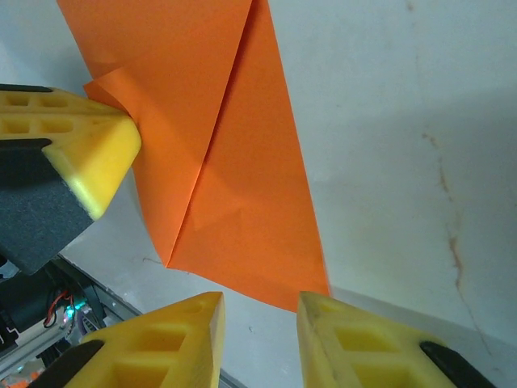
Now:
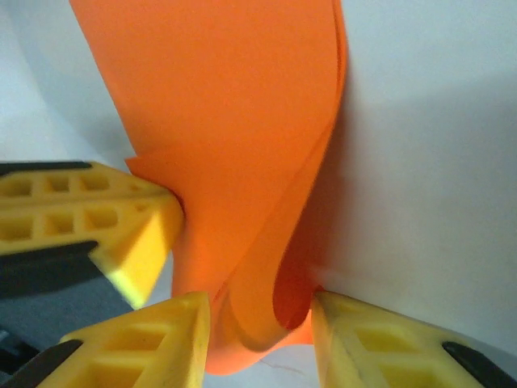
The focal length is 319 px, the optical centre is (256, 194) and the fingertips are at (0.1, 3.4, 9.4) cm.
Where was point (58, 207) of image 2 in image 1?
[15, 115]
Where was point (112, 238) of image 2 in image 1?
[66, 139]
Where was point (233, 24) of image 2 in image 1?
out of view
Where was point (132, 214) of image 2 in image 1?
[87, 125]
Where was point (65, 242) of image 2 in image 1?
[18, 137]
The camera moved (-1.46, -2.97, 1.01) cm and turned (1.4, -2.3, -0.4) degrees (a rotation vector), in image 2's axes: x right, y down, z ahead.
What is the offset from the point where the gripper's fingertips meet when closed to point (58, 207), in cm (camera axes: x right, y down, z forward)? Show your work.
Match in image 1: (15, 115)
Lens distortion: small
Corrected for the turn = (15, 115) rotated by (-1.4, 2.3, 0.4) degrees = (36, 124)
Disparity in y = 124 - 207 = -83 px
Pixels from centre = 124 - 194 = -70 px
Depth = (focal length * move down - pixels from centre * move ahead) / disparity = (319 * (-2.97) - (-70) * 1.01) / (-83) = (-947.43 - (-70.7)) / (-83) = -876.73 / (-83) = 10.6 cm
Right of the camera = (x - centre x) * depth / focal length = (58 - 256) * 10.6 / 319 = -6.6 cm
Down from the camera = (y - centre y) * depth / focal length = (207 - 194) * 10.6 / 319 = 0.4 cm
Offset = (right, down, depth) - fingertips = (-6.6, 0.4, 10.6) - (0.1, 3.4, 9.4) = (-6.7, -3.0, 1.2) cm
Between the fingers? no
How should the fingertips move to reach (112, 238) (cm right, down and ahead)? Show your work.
Match in image 1: (66, 139)
Lens distortion: small
Corrected for the turn = (66, 139) rotated by (-1.4, 2.3, 0.4) degrees = (84, 147)
Disparity in y = 147 - 238 = -91 px
Pixels from centre = 147 - 194 = -47 px
Depth = (focal length * move down - pixels from centre * move ahead) / disparity = (319 * (-2.97) - (-47) * 1.01) / (-91) = (-947.43 - (-47.47)) / (-91) = -899.96 / (-91) = 9.9 cm
Right of the camera = (x - centre x) * depth / focal length = (112 - 256) * 9.9 / 319 = -4.5 cm
Down from the camera = (y - centre y) * depth / focal length = (238 - 194) * 9.9 / 319 = 1.4 cm
Offset = (right, down, depth) - fingertips = (-4.5, 1.4, 9.9) - (0.1, 3.4, 9.4) = (-4.6, -2.0, 0.5) cm
Between the fingers? maybe
